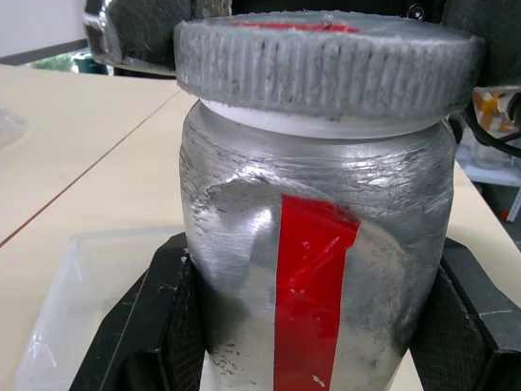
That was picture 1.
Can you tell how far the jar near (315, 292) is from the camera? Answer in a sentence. From the viewpoint of this photo, the jar near (315, 292) is 0.062 metres away.
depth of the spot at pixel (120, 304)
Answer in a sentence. The spot at pixel (120, 304) lies at roughly 0.065 metres from the camera.
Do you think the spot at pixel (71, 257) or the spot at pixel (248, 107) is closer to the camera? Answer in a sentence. Of the spot at pixel (71, 257) and the spot at pixel (248, 107), the one in front from the camera's view is the spot at pixel (248, 107).
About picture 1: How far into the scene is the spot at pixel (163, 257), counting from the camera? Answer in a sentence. The depth of the spot at pixel (163, 257) is 0.075 metres.
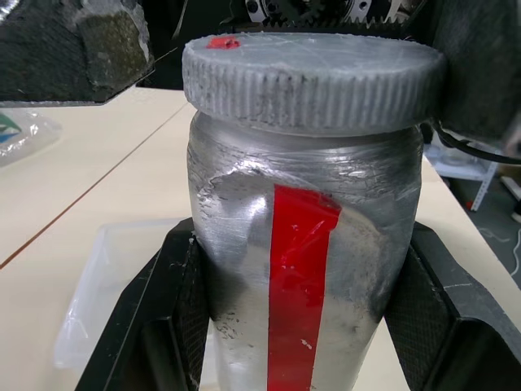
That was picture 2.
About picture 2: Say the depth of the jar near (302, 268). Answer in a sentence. The jar near (302, 268) appears at a camera distance of 0.062 metres.
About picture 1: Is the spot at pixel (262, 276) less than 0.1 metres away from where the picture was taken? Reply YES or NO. YES
